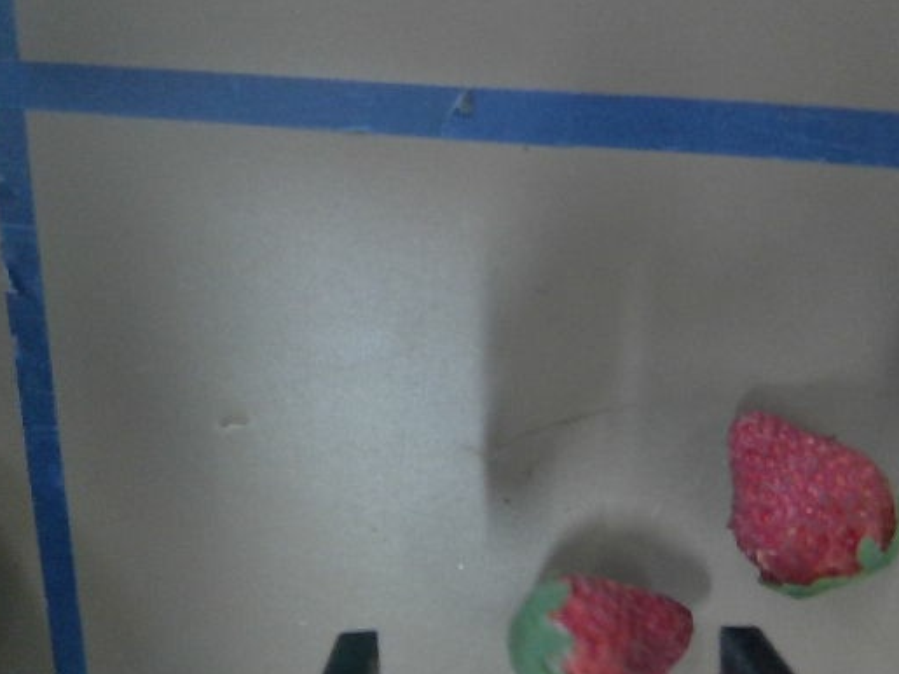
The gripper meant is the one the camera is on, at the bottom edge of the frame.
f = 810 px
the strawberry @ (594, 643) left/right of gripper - Right
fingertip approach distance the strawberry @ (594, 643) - 0.7cm
